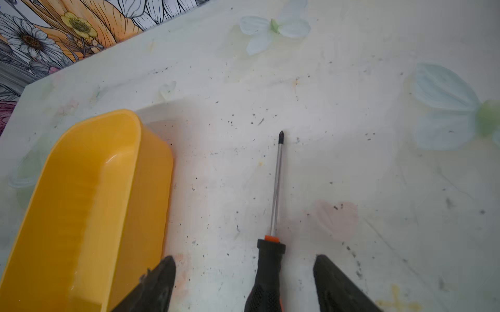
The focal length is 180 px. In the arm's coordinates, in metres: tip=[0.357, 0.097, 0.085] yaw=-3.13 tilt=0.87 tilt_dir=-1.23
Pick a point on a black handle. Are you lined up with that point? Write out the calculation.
Black handle: at (270, 270)
Where the gripper would land if it went straight down: (273, 248)
Gap right in the picture: about -0.004 m
Gap up in the picture: about -0.016 m
Picture right, in the arm's axes = (cos(yaw), sin(yaw)) = (cos(-3.13), sin(-3.13)) = (-1.000, -0.012)
Picture up, in the arm's axes = (-sin(yaw), cos(yaw)) = (0.012, -1.000)
Move = gap right * picture right + gap up * picture up = -0.004 * (-1.000, -0.012) + (-0.016) * (0.012, -1.000) = (0.004, 0.016) m
Target = tip + move = (0.357, 0.097) + (0.004, 0.016) = (0.361, 0.113) m
Distance to move = sqrt(0.004^2 + 0.016^2) = 0.016 m
Lined up (within 0.02 m)? 0.016 < 0.02, so yes
